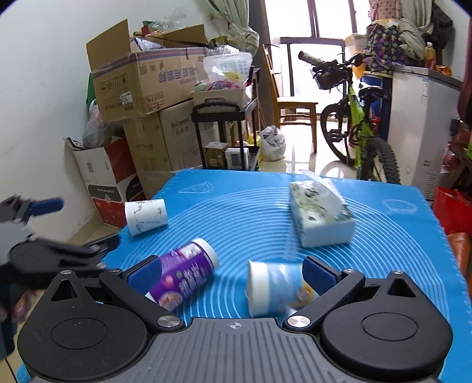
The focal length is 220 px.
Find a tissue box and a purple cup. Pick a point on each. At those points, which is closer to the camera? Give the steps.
Tissue box: at (320, 216), depth ≈ 31.9 cm
Purple cup: at (183, 278), depth ≈ 25.6 cm
Depths: 25.6 < 31.9
Closer: purple cup
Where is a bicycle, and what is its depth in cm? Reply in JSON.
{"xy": [354, 118], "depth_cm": 101.0}
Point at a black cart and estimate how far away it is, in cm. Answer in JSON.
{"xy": [223, 133], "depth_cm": 110.3}
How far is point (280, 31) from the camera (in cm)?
207.0
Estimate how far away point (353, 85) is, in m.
1.015
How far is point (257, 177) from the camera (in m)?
0.547
